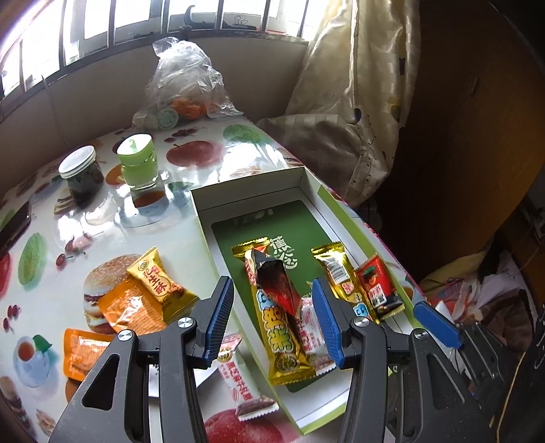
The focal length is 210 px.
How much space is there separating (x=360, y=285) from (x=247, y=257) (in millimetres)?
108

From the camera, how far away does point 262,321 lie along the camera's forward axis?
15.3 centimetres

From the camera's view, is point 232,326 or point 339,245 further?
point 339,245

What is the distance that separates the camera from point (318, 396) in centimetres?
13.2

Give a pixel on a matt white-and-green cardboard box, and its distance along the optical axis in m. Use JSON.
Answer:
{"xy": [238, 187], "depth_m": 0.234}

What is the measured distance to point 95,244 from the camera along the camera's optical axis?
186mm

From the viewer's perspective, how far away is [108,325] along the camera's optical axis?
138mm

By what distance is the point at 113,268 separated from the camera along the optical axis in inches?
6.91

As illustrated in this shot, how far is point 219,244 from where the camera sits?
0.691 feet

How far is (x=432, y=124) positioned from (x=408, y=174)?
0.240 meters

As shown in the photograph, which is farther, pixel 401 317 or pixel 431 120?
pixel 431 120

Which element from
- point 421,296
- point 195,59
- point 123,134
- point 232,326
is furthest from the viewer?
point 123,134

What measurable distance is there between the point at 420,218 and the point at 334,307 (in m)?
0.891

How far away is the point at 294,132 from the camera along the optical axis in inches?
21.51

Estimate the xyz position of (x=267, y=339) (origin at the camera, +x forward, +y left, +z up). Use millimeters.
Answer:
(144, 3, -84)

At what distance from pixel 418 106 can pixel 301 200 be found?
670 millimetres

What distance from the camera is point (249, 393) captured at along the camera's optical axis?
0.118m

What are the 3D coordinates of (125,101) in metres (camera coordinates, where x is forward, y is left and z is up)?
(0.347, 0.355, 0.313)
